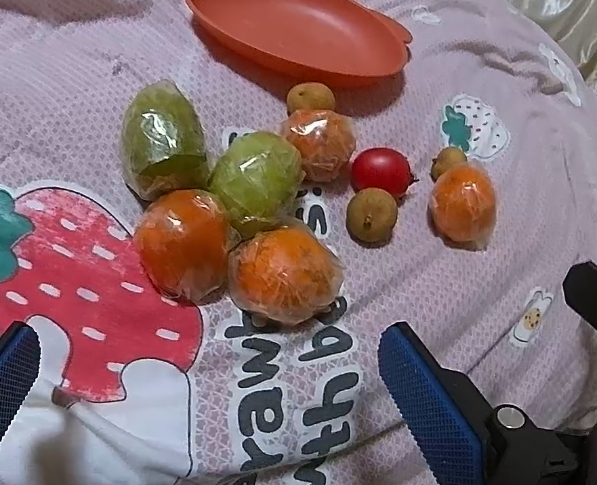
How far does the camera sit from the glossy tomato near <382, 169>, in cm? About 21.5 cm.
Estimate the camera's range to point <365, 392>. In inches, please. Looks like 6.3 in.
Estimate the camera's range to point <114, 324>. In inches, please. Somewhere near 5.8 in.
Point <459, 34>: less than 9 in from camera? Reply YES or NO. NO
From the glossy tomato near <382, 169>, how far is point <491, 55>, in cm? approx 24.9 cm
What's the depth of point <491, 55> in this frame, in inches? The camera is 13.9 in from point <491, 55>.
